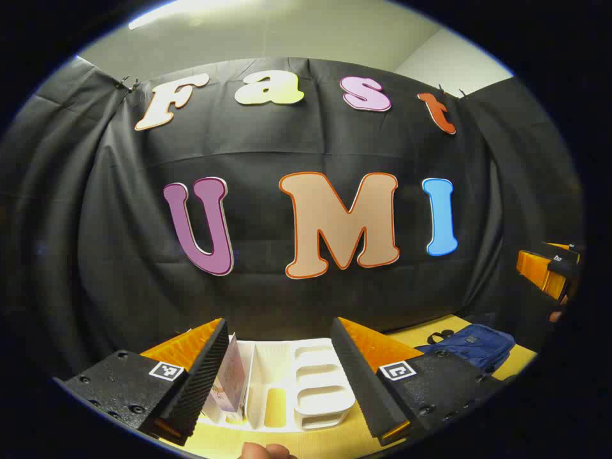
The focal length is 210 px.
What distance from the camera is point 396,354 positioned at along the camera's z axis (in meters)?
0.083

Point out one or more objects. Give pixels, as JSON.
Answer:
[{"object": "bright ceiling light strip", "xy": [150, 17]}]

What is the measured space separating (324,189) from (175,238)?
425 millimetres

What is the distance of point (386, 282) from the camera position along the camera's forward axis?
1.741 feet

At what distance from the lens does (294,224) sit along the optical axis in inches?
19.59

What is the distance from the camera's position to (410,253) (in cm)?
53.4

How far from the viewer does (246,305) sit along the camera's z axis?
507mm

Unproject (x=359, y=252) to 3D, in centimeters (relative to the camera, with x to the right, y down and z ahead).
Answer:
(14.2, 6.8, 51.7)

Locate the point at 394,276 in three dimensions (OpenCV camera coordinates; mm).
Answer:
(256, 151, 532)

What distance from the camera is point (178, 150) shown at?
452 millimetres

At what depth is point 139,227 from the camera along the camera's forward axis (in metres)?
0.443

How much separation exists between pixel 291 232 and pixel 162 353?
437 mm

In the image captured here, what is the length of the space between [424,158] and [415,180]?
10.5cm

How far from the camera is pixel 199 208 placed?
0.471m

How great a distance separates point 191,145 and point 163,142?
0.344 ft
